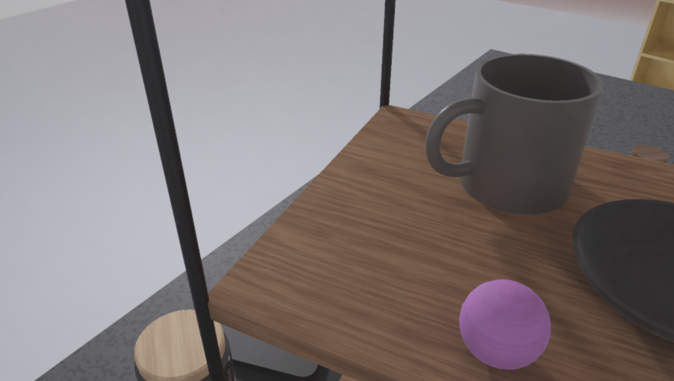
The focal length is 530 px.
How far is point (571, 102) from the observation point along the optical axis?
0.320 meters

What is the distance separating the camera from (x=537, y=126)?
0.329 meters

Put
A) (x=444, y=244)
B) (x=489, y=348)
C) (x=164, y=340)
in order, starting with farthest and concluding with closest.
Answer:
(x=164, y=340) → (x=444, y=244) → (x=489, y=348)

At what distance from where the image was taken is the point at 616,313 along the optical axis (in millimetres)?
295

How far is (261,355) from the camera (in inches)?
25.87

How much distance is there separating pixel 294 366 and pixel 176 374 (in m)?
0.205

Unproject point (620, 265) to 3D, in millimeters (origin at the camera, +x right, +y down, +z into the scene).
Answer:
(171, 45, 321)

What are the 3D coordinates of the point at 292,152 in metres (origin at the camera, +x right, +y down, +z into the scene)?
(-0.216, -0.182, 2.562)

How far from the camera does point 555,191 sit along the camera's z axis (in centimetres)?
36.1

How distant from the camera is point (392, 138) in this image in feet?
1.490

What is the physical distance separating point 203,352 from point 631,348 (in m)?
0.353

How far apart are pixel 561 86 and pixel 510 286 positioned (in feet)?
0.631

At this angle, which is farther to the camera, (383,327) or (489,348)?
(383,327)

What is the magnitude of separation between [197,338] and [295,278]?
0.746 feet

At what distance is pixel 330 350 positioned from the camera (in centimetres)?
27.5

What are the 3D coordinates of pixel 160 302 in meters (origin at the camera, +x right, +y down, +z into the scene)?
(-0.243, 0.154, 0.735)

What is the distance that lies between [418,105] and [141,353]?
897 millimetres

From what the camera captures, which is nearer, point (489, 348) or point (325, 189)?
point (489, 348)

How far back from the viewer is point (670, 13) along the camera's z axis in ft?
5.746

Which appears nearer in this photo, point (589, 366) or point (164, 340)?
point (589, 366)

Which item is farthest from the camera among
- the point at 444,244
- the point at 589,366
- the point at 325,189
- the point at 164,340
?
the point at 164,340

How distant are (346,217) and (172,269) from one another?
167.3 centimetres

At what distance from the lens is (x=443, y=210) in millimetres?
371
